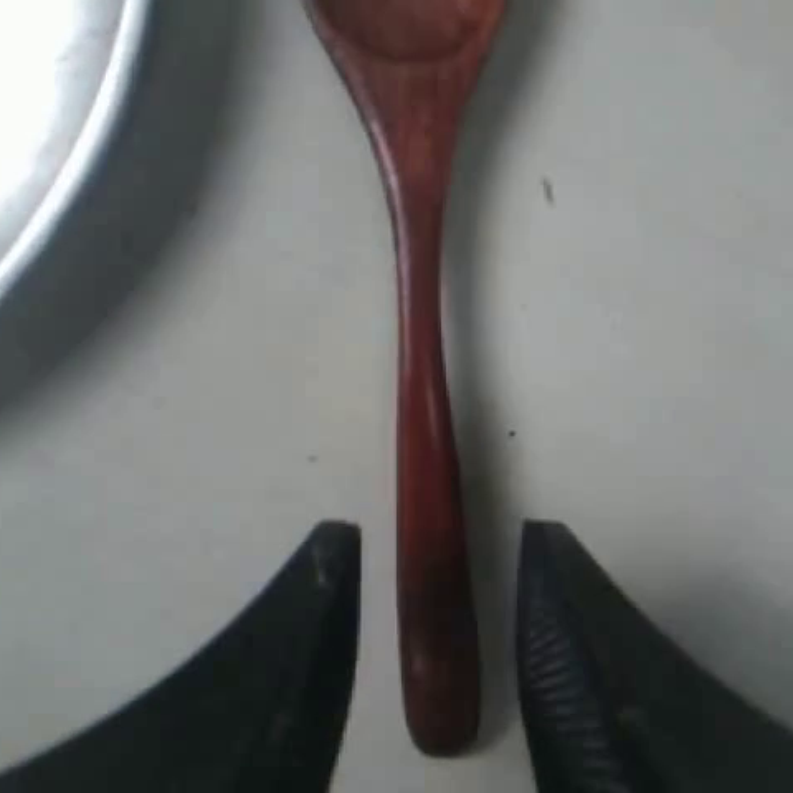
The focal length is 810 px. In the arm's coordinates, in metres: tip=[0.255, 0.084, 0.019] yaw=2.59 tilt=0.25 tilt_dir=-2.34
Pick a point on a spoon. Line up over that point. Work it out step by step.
Spoon: at (408, 56)
Spot straight below the gripper: (434, 524)
Gap right in the picture: about -0.007 m
Gap up in the picture: about 0.082 m
Picture right, in the arm's axes = (cos(yaw), sin(yaw)) = (cos(2.59), sin(2.59)) = (-0.852, 0.524)
Picture up, in the arm's axes = (-sin(yaw), cos(yaw)) = (-0.524, -0.852)
Move = gap right * picture right + gap up * picture up = -0.007 * (-0.852, 0.524) + 0.082 * (-0.524, -0.852) = (-0.037, -0.074) m
Target = tip + move = (0.255, 0.084) + (-0.037, -0.074) = (0.218, 0.010) m
Length of the move = sqrt((-0.037)^2 + (-0.074)^2) = 0.083 m
Lined up already (within 0.02 m)? 0.083 >= 0.02, so no
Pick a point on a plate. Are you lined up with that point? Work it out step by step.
Plate: at (27, 81)
Spot straight below the gripper: (434, 524)
Gap right in the picture: about -0.070 m
Gap up in the picture: about 0.074 m
Picture right, in the arm's axes = (cos(yaw), sin(yaw)) = (cos(2.59), sin(2.59)) = (-0.852, 0.524)
Picture up, in the arm's axes = (-sin(yaw), cos(yaw)) = (-0.524, -0.852)
Move = gap right * picture right + gap up * picture up = -0.070 * (-0.852, 0.524) + 0.074 * (-0.524, -0.852) = (0.021, -0.100) m
Target = tip + move = (0.255, 0.084) + (0.021, -0.100) = (0.276, -0.016) m
Length of the move = sqrt(0.021^2 + (-0.100)^2) = 0.102 m
Lined up (within 0.02 m)? 0.102 >= 0.02, so no
